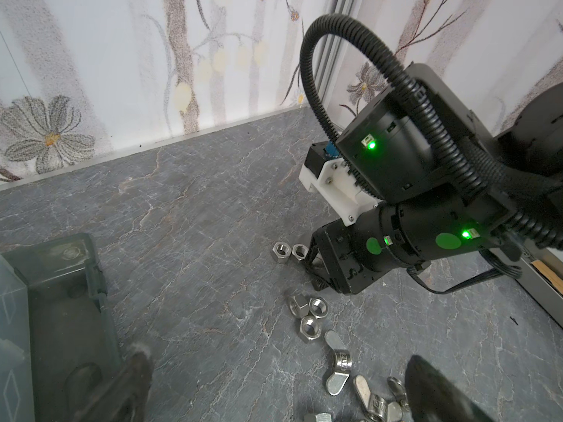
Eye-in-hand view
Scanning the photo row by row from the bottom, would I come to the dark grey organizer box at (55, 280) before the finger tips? No.
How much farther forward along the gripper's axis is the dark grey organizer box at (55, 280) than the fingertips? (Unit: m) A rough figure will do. 0.14 metres forward.
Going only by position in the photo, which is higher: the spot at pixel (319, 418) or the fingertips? In the photo, the fingertips appear higher than the spot at pixel (319, 418).
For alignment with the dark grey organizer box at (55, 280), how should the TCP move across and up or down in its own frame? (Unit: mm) Move 221 millimetres left and 78 millimetres down.
